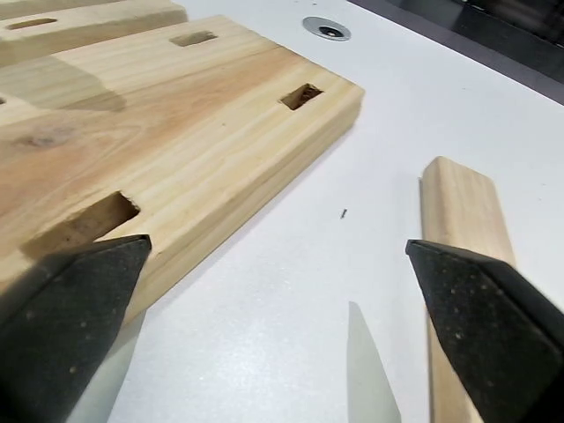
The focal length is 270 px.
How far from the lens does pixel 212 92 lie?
0.157 m

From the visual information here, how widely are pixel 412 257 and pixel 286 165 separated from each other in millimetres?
80

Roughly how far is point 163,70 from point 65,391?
167 mm

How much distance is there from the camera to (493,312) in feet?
0.196

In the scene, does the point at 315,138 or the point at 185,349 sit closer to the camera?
the point at 185,349

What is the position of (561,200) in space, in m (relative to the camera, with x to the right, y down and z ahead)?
(0.213, -0.020, 0.200)

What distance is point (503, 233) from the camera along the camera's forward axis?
14.1 centimetres

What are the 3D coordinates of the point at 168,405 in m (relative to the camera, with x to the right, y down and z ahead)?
(-0.037, 0.059, 0.087)

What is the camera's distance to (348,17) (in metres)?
0.344

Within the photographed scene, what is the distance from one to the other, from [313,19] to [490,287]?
1.182 feet

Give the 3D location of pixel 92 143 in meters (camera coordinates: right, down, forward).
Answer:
(-0.084, -0.037, 0.120)

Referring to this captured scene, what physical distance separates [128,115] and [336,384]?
0.154 m

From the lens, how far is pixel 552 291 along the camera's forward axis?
0.490 feet

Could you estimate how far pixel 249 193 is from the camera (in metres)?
0.128

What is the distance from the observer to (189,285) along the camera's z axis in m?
0.112

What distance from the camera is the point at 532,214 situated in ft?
0.601

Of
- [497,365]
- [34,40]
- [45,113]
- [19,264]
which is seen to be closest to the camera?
[497,365]

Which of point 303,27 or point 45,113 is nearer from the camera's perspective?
point 45,113

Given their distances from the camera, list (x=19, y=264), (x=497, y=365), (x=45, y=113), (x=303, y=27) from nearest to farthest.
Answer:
(x=497, y=365) → (x=19, y=264) → (x=45, y=113) → (x=303, y=27)

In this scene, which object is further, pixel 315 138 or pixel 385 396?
pixel 315 138

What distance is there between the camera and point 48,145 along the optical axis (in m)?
0.115

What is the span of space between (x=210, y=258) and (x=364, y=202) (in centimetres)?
9.6

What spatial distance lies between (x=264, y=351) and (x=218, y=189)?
0.069 meters
